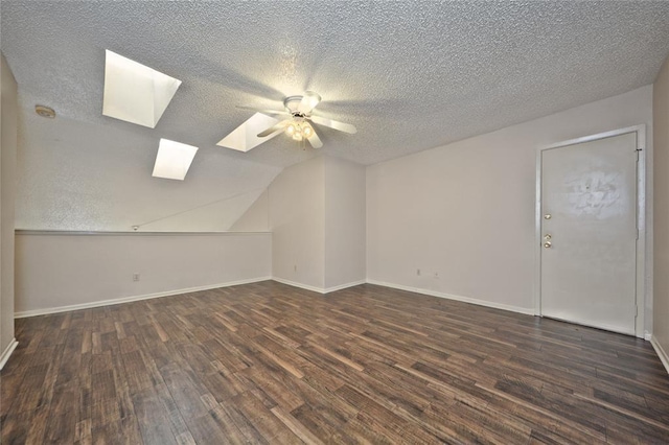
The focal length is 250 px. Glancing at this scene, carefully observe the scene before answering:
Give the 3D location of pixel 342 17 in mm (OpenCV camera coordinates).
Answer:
(49, -1290, 1580)

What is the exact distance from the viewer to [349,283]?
15.5 feet

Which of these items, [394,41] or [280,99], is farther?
[280,99]

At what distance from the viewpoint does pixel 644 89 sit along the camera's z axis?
246 centimetres

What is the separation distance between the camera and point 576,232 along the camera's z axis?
2863 millimetres

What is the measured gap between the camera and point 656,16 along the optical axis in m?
1.61

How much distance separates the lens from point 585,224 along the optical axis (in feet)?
9.23

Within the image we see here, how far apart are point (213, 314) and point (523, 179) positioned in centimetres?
433

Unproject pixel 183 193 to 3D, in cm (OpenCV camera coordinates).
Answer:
(-269, -51, 449)

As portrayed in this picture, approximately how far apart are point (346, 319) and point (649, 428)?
2.30 m

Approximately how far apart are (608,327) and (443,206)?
223 centimetres

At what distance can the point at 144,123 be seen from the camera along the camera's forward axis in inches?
117

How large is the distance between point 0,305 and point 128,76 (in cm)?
237

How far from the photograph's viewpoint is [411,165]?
173 inches

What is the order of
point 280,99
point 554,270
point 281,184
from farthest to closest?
1. point 281,184
2. point 554,270
3. point 280,99

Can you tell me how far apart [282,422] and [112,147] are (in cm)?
397

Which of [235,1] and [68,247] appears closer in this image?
[235,1]

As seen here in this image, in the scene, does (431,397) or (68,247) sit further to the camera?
(68,247)

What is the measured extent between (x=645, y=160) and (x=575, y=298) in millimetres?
1553

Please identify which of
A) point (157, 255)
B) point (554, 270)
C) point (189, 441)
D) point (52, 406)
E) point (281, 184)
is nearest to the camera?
point (189, 441)

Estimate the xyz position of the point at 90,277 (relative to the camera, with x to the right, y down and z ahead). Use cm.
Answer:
(-346, 78, 357)

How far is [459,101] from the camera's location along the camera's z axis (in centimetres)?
264

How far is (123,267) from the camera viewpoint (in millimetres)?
3830
